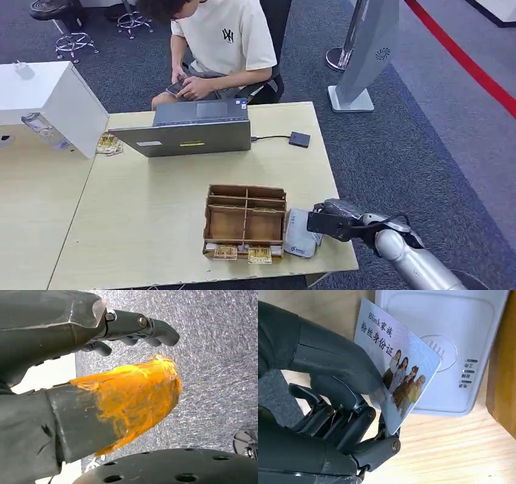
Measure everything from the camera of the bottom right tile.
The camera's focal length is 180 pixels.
- How far does the surface at (487,312) lie from the point of view of this shot?
- 0.145 meters
- How far does the white sensor seen at (454,343) lie from the point of view of this shot?
- 0.157 meters
- How far does the surface at (439,406) lie from the point of view of this shot?
- 0.185 meters
- How far does the surface at (429,331) lie from the point of view of this shot?
- 0.155 meters
- How far does the surface at (480,316) lie from the point of view of this shot?
- 0.147 meters
